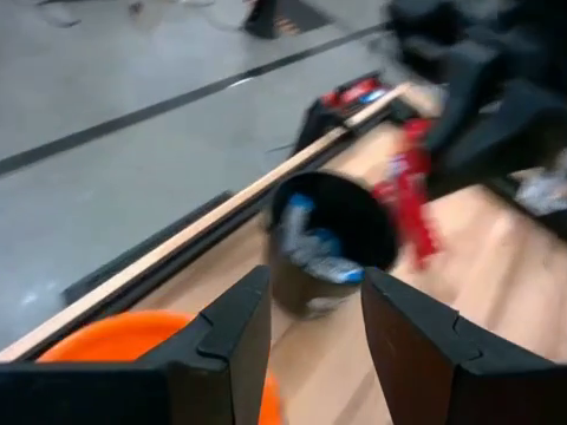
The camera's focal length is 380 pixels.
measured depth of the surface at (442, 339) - 0.065 m
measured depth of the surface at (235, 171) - 1.718 m
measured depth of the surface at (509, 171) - 0.210 m
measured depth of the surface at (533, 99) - 0.180 m
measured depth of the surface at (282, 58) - 2.472 m
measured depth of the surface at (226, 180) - 1.671 m
